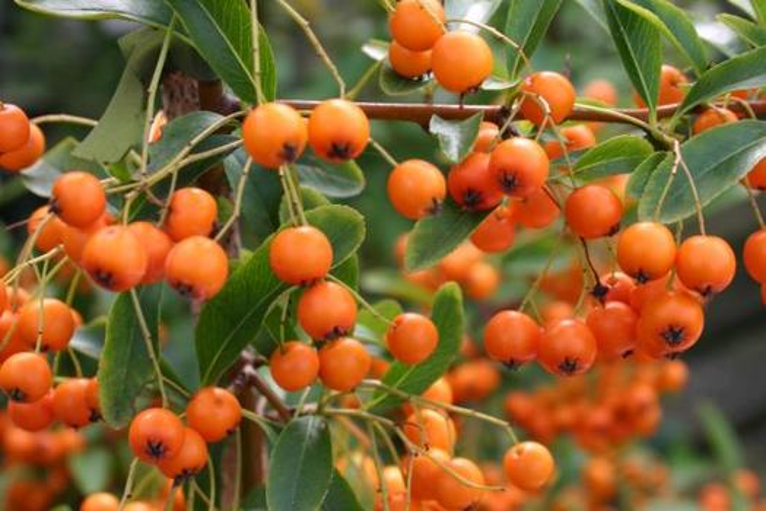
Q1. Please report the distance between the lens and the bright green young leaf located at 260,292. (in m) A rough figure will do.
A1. 0.25

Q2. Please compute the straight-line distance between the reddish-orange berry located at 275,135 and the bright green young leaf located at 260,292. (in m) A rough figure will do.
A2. 0.04

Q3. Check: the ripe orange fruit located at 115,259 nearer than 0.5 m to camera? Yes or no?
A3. yes

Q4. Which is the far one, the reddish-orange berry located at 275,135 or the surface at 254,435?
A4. surface at 254,435

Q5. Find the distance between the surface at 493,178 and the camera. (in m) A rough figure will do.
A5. 0.23

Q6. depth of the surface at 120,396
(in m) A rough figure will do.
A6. 0.25

